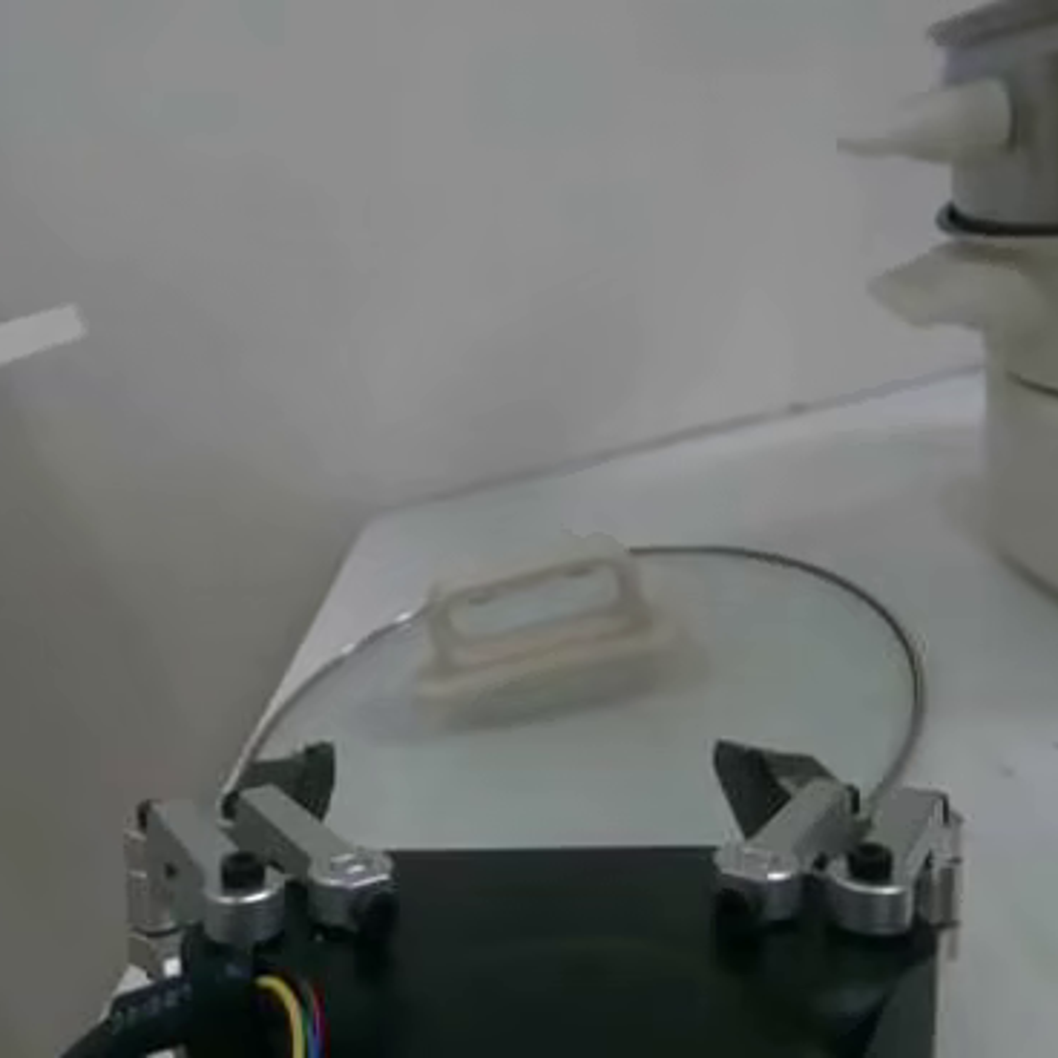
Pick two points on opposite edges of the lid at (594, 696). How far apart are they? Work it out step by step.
Physical size ≈ 29.5 cm
Opposite edges: (282, 702), (920, 691)
Size in the image = √((920 - 282)² + (702 - 691)²) = 638 px
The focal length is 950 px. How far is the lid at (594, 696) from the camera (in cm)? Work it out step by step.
Distance from the camera = focal length × physical size / size in the image = 950 × 29.5 / 638 = 43.9 cm
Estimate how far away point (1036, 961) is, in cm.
23.8
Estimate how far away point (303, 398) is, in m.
0.718
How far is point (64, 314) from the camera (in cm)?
46.0
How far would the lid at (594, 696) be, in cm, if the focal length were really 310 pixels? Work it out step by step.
Distance from the camera = focal length × physical size / size in the image = 310 × 29.5 / 638 = 14.3 cm
